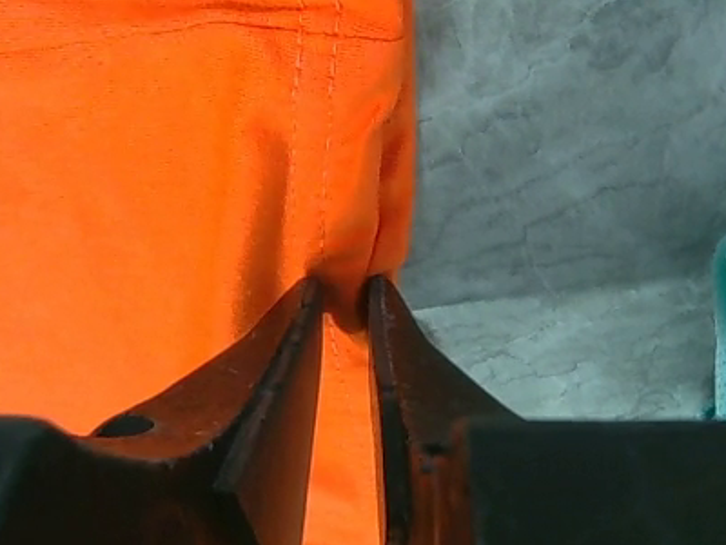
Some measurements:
The along-axis distance from the fingertips to the cloth at (93, 69) works out to 19mm.
To be in line with the cloth at (93, 69), the fingertips should slide 44mm to the left.
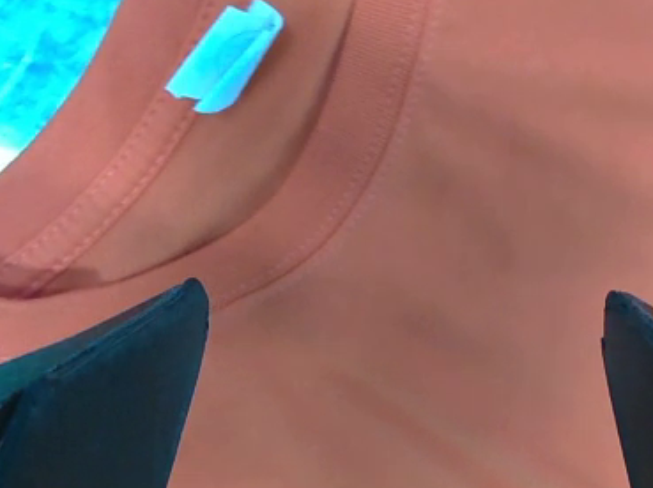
The along-axis distance from the fingertips to the small light-blue tag at (225, 59) works out to 55mm.
To be in line with the small light-blue tag at (225, 59), the fingertips should slide 44mm to the left.
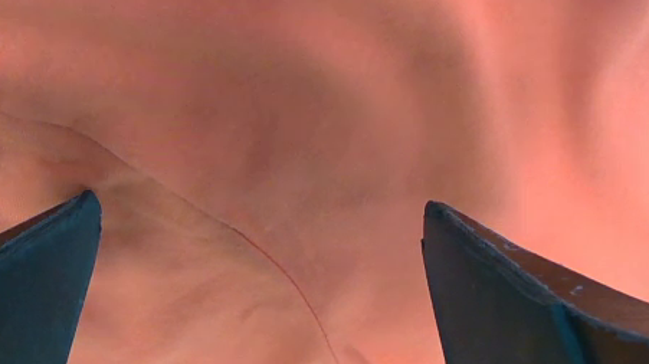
The along-axis distance from the fingertips to the orange cloth at (275, 22) works out to 30mm.
To be in line with the orange cloth at (275, 22), the fingertips should slide 4mm to the right.
